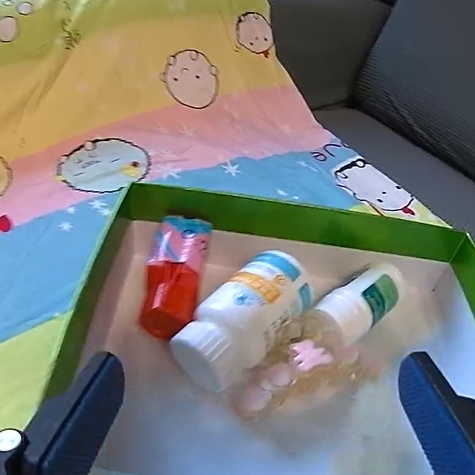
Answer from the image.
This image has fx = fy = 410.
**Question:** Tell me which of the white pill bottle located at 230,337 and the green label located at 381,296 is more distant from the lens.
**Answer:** green label

